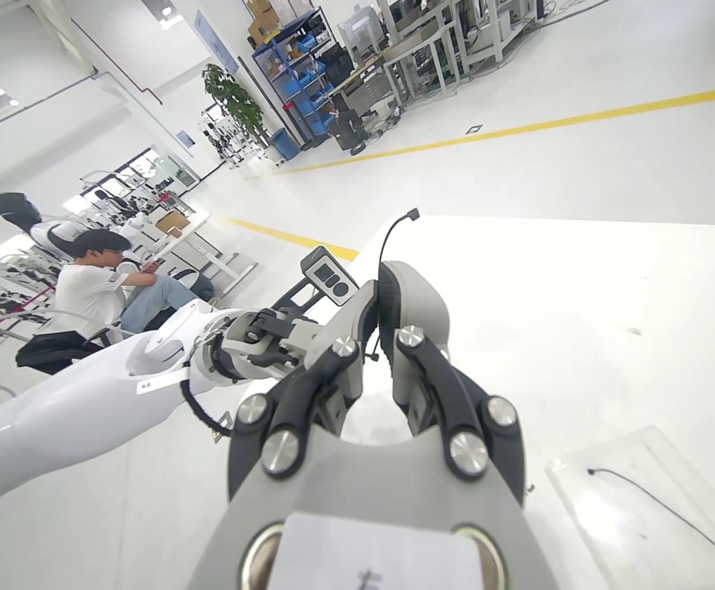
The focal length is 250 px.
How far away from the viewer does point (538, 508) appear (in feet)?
0.768

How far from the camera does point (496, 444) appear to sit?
6.2cm

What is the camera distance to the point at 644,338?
28.0 cm

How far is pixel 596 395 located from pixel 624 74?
2807 millimetres

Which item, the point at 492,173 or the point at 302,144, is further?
the point at 302,144

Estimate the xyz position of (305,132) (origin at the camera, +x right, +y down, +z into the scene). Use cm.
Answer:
(-143.5, -282.3, 485.9)

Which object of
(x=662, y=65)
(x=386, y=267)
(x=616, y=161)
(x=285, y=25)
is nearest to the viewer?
(x=386, y=267)

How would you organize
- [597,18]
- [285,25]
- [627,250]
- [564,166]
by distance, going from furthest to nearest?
1. [285,25]
2. [597,18]
3. [564,166]
4. [627,250]

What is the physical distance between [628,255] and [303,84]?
542.6 cm

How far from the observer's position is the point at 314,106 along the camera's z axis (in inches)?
175.02

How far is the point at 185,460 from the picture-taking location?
1506mm

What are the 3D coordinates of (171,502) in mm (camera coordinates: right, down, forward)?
(-1124, 1228, 1346)

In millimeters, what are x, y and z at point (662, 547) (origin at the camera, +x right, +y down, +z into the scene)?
(221, 212, 189)

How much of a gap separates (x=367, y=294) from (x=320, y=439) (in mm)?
61

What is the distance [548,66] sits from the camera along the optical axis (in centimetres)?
252.7

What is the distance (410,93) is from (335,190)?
2.142m

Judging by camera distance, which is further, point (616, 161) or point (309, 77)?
point (309, 77)

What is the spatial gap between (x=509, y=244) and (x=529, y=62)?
3.609 metres

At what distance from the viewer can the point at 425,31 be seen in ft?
9.901

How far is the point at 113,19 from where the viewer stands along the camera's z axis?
443.4 cm

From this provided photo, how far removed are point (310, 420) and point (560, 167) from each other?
201.6 cm

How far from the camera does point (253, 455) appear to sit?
6.1 cm

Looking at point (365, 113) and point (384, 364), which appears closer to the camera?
point (384, 364)
